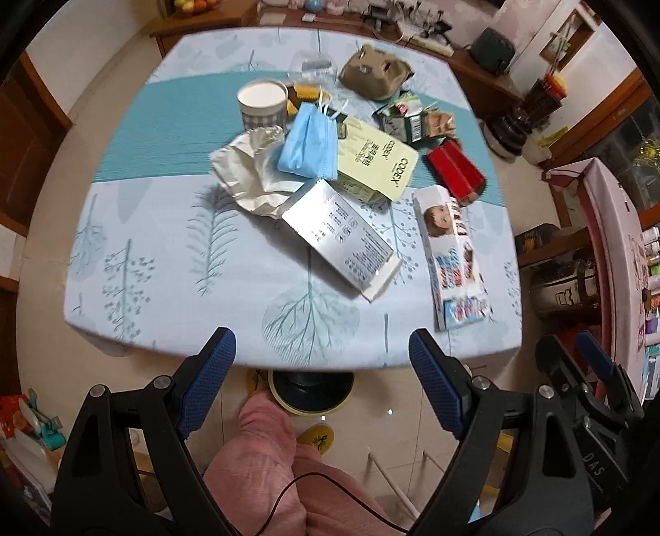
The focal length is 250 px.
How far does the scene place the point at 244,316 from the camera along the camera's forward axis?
0.297 m

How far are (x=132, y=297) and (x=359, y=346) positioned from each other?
1.043ft

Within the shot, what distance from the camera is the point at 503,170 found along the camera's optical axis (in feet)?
4.683

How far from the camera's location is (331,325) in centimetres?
31.0

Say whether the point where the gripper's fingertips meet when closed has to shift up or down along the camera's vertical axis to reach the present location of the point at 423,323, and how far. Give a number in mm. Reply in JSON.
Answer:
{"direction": "down", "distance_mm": 55}

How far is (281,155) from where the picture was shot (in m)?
0.287

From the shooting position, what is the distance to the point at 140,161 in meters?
0.328

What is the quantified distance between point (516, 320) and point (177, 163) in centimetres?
63.4

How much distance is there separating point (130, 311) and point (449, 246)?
46.3 cm

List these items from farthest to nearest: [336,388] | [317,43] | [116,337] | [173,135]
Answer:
[336,388]
[317,43]
[173,135]
[116,337]

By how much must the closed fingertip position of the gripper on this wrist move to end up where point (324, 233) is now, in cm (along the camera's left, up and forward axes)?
(0.0, 6.6, 17.1)

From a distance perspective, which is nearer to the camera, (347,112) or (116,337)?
(116,337)

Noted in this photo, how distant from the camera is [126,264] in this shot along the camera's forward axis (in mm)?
286

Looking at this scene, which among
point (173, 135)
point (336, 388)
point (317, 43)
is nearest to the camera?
point (173, 135)

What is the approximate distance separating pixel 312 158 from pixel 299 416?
1.003 m

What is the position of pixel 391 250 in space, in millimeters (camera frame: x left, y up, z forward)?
(-89, 11, 329)

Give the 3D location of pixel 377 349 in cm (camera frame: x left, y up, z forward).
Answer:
(-6.8, -11.7, 31.1)

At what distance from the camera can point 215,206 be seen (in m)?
0.326

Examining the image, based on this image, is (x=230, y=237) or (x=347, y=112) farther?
(x=347, y=112)

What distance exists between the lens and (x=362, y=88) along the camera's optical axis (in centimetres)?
40.6

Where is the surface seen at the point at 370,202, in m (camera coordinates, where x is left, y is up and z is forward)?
(-0.067, 0.084, 0.365)

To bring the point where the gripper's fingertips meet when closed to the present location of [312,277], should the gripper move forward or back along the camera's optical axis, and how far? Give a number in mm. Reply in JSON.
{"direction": "forward", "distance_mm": 192}

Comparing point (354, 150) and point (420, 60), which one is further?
point (420, 60)

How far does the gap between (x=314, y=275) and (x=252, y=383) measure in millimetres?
793

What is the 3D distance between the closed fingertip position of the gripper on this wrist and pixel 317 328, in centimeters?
18.4

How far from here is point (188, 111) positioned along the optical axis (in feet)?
1.197

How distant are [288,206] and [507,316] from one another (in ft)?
1.313
